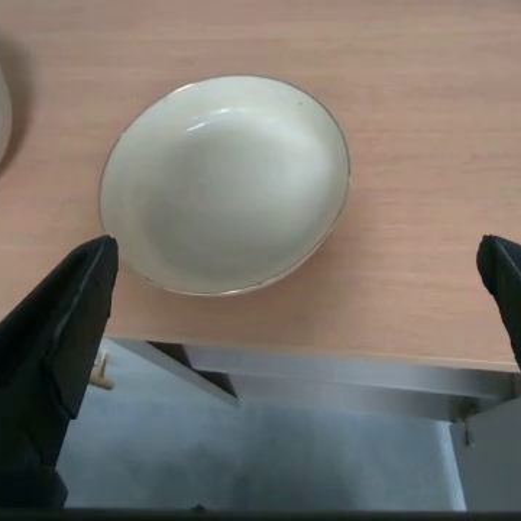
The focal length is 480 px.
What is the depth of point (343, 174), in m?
0.256
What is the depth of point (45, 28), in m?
0.373
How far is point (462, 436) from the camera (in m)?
0.680
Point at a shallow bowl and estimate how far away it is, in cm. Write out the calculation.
Location: (226, 185)
Edges: (100, 185), (348, 185)
Size in pixels = 348 - 100 = 248 px
Physical size: about 14.0 cm
Depth = focal length * physical size / size in pixels = 480 * 14.0 / 248 = 27.1 cm
